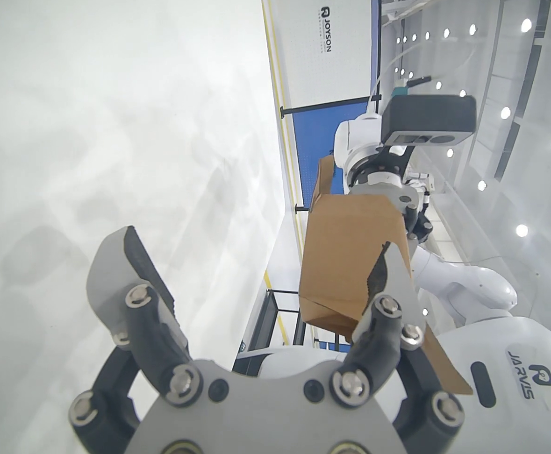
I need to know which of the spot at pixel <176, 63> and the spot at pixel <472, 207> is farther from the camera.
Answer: The spot at pixel <472, 207>
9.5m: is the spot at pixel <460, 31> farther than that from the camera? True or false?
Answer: False
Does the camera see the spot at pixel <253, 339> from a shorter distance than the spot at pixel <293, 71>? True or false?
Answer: True
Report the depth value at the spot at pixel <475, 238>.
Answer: 4.40m
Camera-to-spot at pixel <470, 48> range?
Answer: 4.19m
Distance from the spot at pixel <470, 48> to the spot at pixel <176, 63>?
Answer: 6.55m
